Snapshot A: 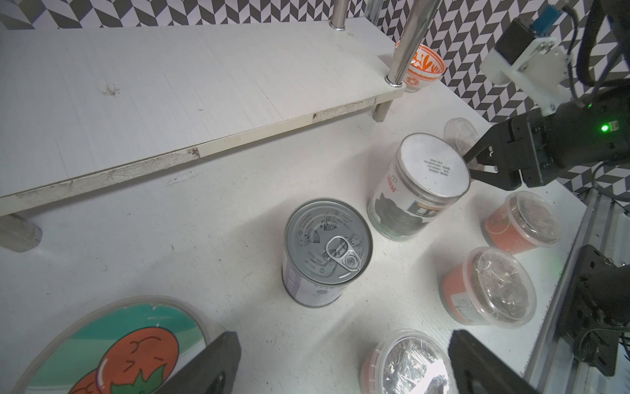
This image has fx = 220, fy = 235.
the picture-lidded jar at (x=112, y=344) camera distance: 115 mm
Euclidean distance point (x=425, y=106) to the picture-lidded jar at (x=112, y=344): 554 mm
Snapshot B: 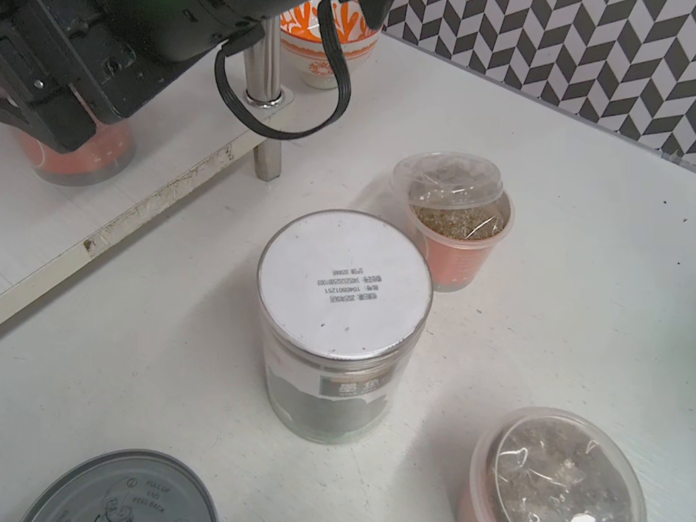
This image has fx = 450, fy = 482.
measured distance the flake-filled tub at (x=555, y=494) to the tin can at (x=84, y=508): 198 mm
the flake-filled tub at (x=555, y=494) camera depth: 202 mm
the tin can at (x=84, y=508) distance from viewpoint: 155 mm
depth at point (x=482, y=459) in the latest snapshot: 210 mm
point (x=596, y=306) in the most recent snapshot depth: 353 mm
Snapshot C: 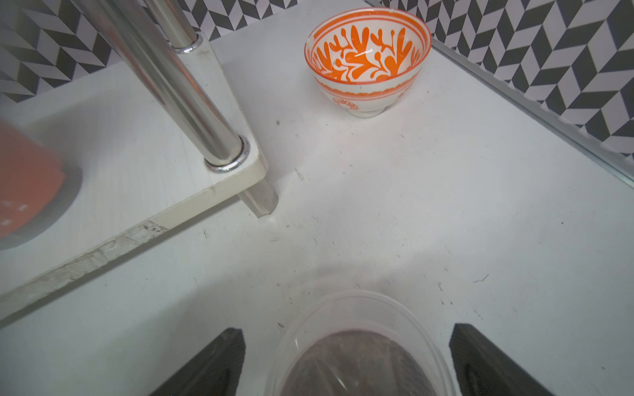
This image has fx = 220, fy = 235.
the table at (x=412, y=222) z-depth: 184 mm
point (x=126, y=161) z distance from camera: 158 mm
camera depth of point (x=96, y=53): 312 mm
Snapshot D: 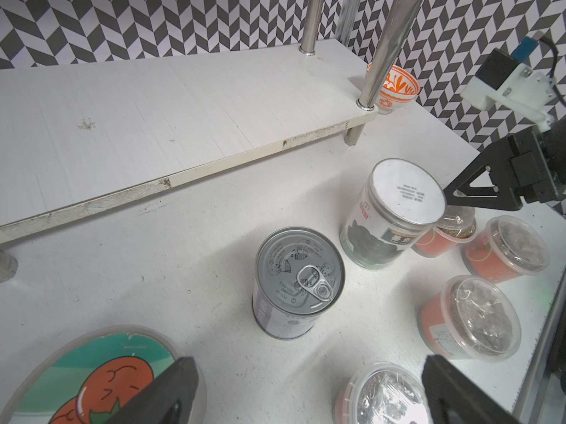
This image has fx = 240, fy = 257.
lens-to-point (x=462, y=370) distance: 240 mm
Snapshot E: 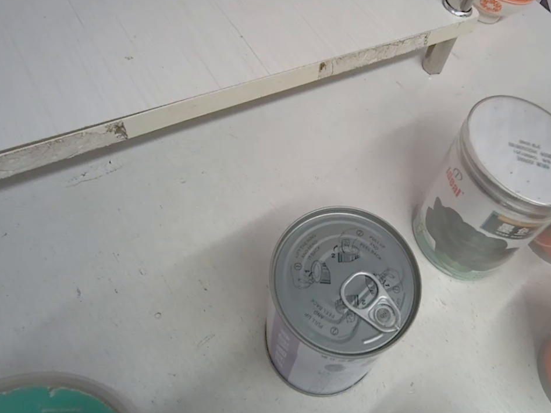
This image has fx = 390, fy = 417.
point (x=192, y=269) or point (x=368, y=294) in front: Point (x=368, y=294)
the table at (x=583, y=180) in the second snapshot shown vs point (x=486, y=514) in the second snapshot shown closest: Point (x=486, y=514) in the second snapshot shown
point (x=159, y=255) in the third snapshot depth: 192 mm
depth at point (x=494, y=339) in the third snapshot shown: 142 mm
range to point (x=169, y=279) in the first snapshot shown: 209 mm
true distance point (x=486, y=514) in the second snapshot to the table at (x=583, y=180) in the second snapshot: 340 mm
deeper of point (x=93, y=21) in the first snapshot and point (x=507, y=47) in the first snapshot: Point (x=93, y=21) in the first snapshot
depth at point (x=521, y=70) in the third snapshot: 265 mm
